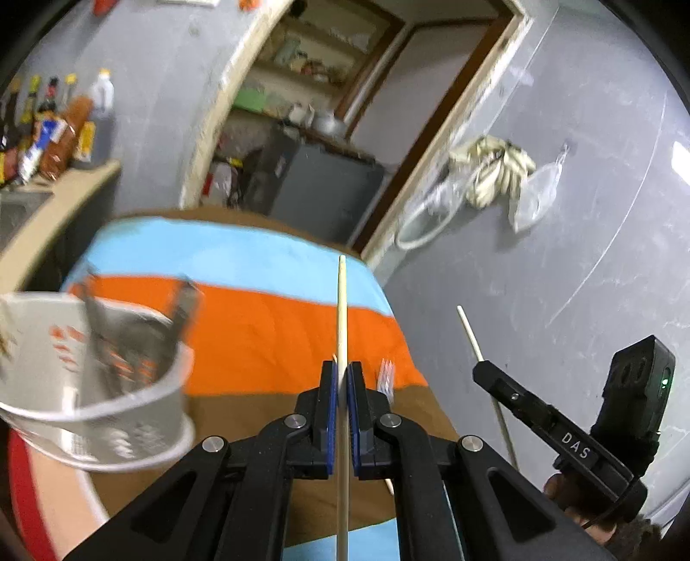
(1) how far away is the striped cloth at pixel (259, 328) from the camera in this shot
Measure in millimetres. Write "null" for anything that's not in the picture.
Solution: 315mm
